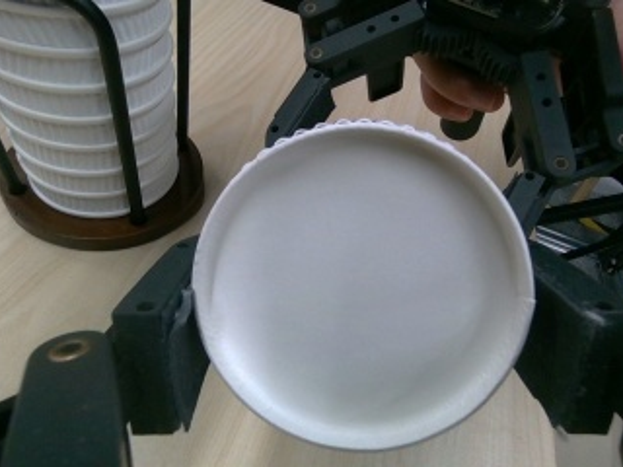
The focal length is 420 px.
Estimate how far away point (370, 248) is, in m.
0.076
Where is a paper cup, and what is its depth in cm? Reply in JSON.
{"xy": [363, 283], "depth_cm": 7.7}
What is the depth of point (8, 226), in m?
0.217
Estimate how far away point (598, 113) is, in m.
0.139
